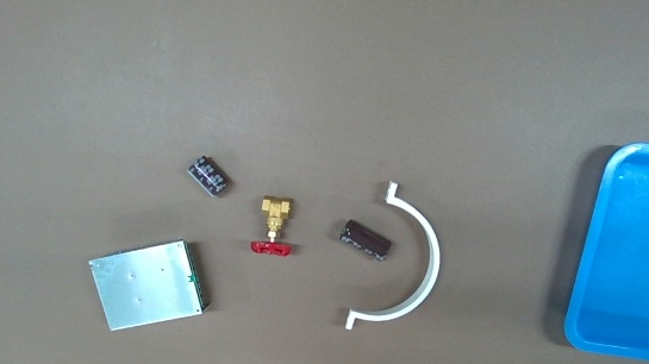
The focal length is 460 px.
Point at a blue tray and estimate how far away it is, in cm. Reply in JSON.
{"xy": [636, 315], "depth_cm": 60.2}
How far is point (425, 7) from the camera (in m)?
0.546
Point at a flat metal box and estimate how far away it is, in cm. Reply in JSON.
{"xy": [150, 284], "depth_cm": 59.3}
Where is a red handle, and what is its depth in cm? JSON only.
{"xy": [270, 249], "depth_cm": 57.2}
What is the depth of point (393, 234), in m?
0.601
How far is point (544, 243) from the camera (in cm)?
59.2
